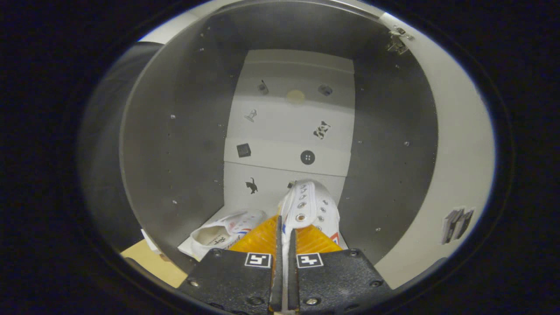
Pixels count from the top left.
Q: How much is the distance from the white back panel located at (291, 127) to the spot at pixel (209, 175)?
A. 80.5 cm
B. 12.7 cm
C. 23.6 cm
D. 43.5 cm
A: C
Q: So how far away from us is the white back panel located at (291, 127) in this picture?
A. 22.3 cm
B. 33.3 cm
C. 14.9 cm
A: B
Q: is the open shoe cabinet located at (175, 144) nearer to camera compared to the spot at pixel (292, 122)
A. No
B. Yes
A: B
Q: quick check: the spot at pixel (178, 209) or the spot at pixel (237, 203) closer to cam?
A. the spot at pixel (237, 203)
B. the spot at pixel (178, 209)
A: B
Q: Distance of the spot at pixel (214, 178) from camera < 70 cm?
A. No
B. Yes
A: B
